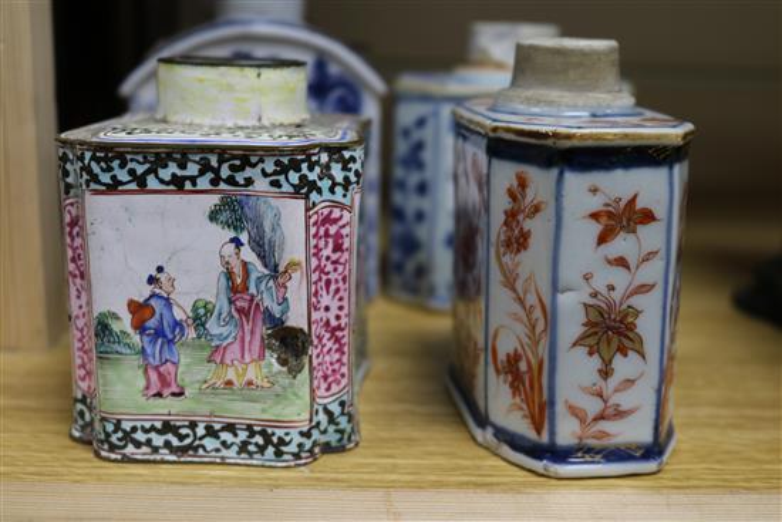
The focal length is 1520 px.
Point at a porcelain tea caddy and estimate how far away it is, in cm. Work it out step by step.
Location: (569, 265)
Edges: (565, 39), (569, 474)
Apparent size = √((569 - 565)² + (474 - 39)²) = 435 px
True size ≈ 12.3 cm
Distance = focal length × true size / apparent size = 1520 × 12.3 / 435 = 43.0 cm
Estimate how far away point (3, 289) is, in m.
0.50
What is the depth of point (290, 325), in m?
0.43
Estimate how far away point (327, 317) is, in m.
0.44
